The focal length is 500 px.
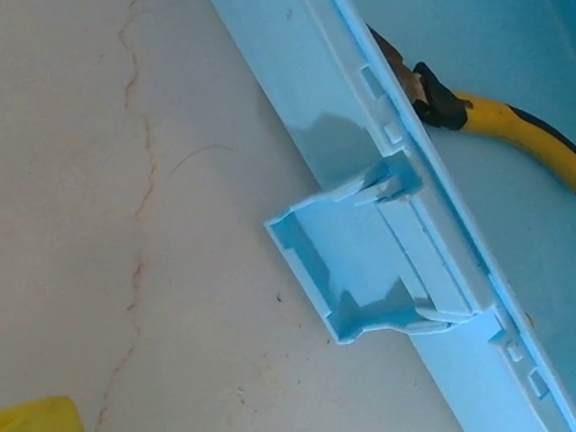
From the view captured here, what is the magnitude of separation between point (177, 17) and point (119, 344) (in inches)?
4.15

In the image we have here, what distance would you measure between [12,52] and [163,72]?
1.66 inches

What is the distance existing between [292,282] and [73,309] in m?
0.07

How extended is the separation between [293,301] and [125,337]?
0.178 ft

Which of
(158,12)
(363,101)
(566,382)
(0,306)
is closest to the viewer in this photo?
(363,101)

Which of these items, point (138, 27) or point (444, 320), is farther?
point (138, 27)

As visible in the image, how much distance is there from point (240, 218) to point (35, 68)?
75mm

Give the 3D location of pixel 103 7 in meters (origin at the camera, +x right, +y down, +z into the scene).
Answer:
(-0.057, -0.065, 0.161)

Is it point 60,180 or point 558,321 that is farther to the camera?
point 558,321

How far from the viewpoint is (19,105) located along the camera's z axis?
15.2cm

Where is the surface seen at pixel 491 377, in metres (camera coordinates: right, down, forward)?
(0.055, 0.043, 0.129)

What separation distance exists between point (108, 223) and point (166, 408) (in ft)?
0.20

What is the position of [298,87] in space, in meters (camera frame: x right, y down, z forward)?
(0.003, -0.036, 0.142)

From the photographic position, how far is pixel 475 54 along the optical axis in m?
0.20

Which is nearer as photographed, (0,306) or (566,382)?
(0,306)

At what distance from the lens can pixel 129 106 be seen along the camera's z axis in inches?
6.32

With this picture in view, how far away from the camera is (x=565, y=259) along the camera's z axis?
0.20 meters

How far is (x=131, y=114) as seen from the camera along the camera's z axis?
0.16 meters

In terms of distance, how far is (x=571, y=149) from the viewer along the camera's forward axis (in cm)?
19.4

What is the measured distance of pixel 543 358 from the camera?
0.11 m

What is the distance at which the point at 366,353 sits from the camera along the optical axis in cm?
17.6

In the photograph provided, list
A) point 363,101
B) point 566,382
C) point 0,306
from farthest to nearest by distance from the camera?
point 566,382, point 0,306, point 363,101

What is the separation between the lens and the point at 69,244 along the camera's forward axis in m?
0.15
